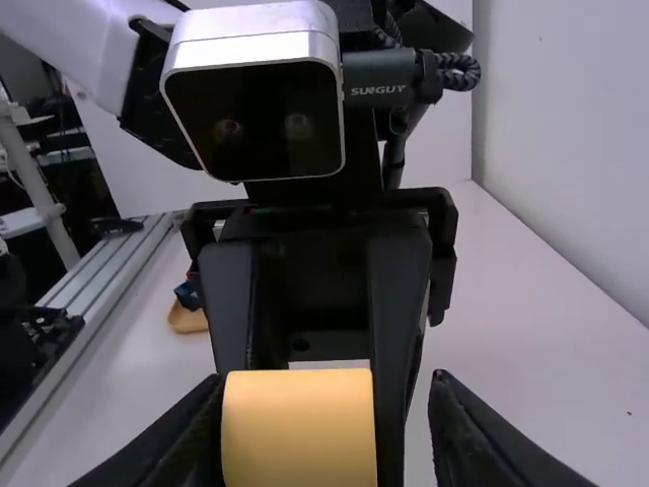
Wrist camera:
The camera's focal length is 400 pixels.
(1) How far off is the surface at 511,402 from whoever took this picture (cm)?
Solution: Approx. 37.1 cm.
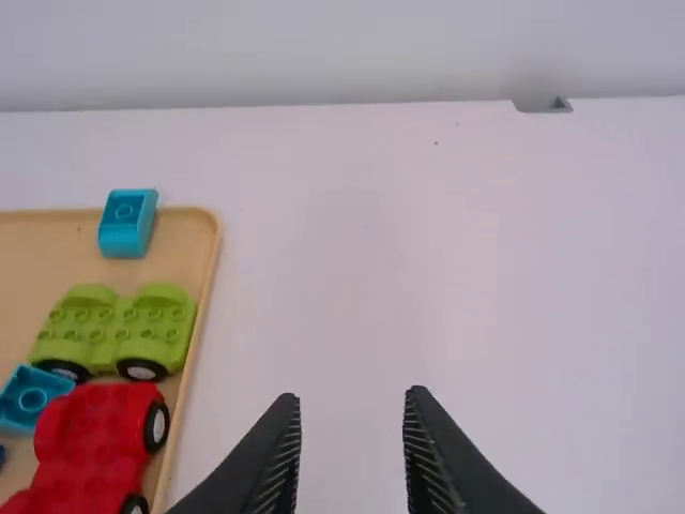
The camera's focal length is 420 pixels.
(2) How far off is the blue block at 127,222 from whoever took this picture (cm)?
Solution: Approx. 32.5 cm.
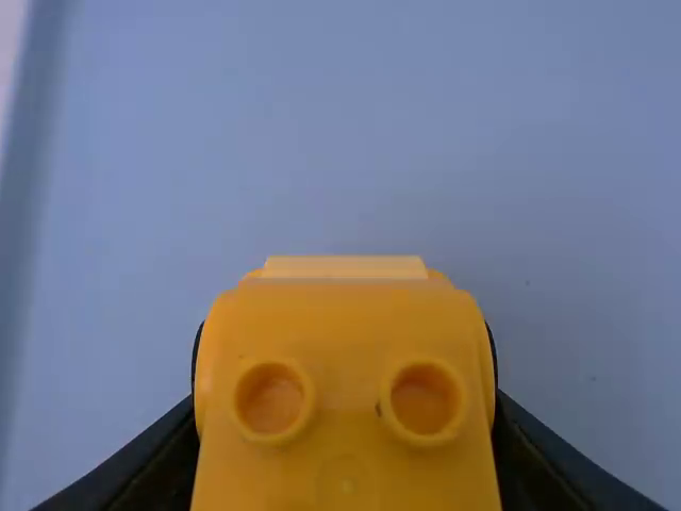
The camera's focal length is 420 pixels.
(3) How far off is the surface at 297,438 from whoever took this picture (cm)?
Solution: Approx. 6.2 cm.
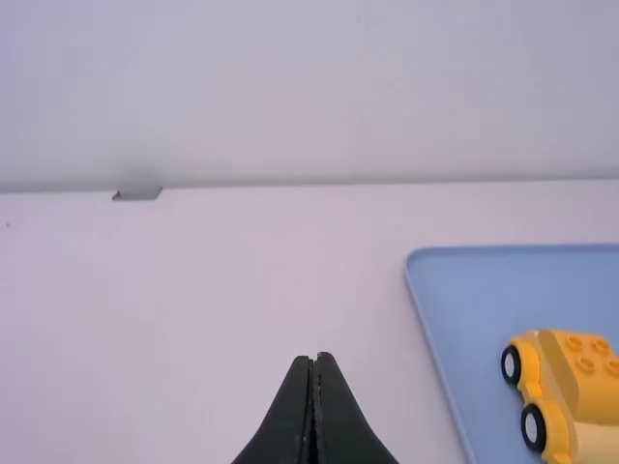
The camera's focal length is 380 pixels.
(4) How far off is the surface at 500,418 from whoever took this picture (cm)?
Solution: Approx. 26.6 cm.
